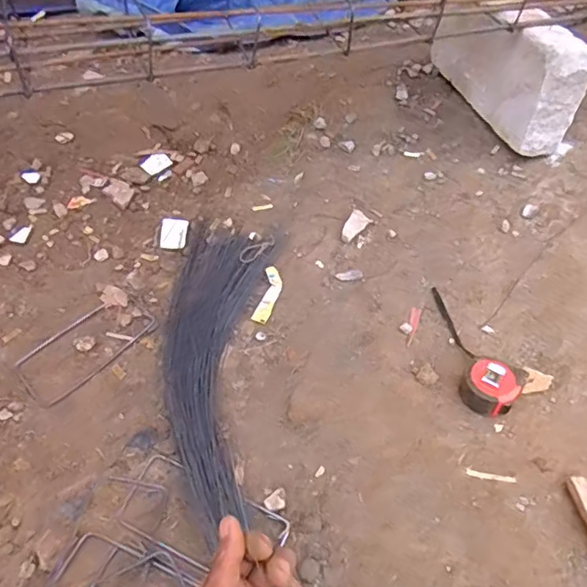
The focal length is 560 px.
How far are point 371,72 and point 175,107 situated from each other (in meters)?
0.461

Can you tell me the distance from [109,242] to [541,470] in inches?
28.99

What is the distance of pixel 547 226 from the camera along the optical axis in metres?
0.989

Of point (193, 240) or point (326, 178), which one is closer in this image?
point (193, 240)

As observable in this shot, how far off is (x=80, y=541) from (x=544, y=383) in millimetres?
635

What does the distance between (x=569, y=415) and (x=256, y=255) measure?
516mm

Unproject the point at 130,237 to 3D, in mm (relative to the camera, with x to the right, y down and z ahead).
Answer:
(-280, -97, 959)

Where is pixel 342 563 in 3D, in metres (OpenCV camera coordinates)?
(0.056, 0.306, 0.637)

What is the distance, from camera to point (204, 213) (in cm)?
100.1

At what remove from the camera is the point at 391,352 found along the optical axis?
816 millimetres

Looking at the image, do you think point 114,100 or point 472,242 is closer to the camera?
point 472,242

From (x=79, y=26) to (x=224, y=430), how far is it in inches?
27.86

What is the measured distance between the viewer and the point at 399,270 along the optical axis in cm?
92.4

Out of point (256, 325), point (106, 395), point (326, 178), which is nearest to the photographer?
point (106, 395)

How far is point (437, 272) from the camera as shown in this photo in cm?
92.2

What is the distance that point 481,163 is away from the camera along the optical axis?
1.099m

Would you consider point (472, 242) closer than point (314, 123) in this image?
Yes

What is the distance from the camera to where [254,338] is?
2.727 feet

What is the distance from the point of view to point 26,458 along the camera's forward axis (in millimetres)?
704

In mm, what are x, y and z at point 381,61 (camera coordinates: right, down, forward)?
(207, -548, 1321)

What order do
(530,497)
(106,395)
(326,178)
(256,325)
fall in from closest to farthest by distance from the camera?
1. (530,497)
2. (106,395)
3. (256,325)
4. (326,178)

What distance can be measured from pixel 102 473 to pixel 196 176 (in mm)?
576

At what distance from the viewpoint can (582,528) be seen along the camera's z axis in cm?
66.3
